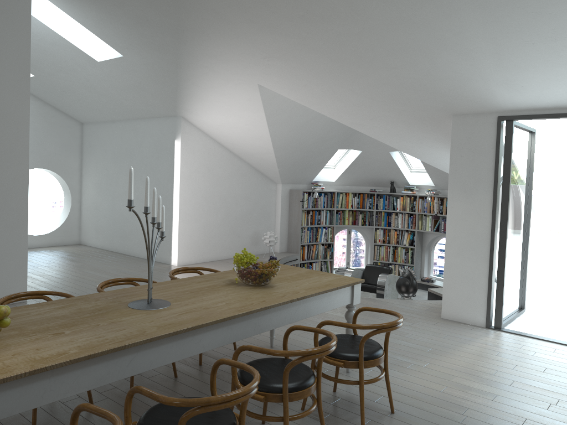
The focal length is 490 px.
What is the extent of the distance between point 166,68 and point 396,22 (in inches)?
141

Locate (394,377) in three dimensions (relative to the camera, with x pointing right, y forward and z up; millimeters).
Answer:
(929, 4109, -1502)

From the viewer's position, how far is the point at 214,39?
582 centimetres

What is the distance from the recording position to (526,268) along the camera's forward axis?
6.29 metres

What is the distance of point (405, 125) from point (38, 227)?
10.8 meters

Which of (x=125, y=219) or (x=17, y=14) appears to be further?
(x=125, y=219)

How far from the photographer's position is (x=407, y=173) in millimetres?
10848

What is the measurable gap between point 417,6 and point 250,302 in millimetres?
2974

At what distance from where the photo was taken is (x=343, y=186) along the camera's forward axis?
37.3 feet

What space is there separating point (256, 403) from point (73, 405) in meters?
1.26

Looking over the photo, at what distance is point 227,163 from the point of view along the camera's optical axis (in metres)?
9.39

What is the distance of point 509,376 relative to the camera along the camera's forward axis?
13.8ft

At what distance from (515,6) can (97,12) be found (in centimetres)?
470

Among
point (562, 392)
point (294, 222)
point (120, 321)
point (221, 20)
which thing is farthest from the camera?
point (294, 222)

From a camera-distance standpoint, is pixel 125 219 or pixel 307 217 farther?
pixel 307 217

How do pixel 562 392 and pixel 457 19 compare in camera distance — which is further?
pixel 457 19

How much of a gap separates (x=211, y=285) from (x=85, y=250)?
23.0ft

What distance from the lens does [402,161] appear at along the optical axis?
10.6m

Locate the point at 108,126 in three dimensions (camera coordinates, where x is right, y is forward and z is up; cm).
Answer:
(-355, 995, 145)

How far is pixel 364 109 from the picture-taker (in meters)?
6.36

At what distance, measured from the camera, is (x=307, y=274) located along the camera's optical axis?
4255mm

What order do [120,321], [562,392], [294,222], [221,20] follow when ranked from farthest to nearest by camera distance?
[294,222], [221,20], [562,392], [120,321]

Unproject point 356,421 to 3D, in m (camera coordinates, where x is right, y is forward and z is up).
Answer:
(0.50, 3.33, -1.52)
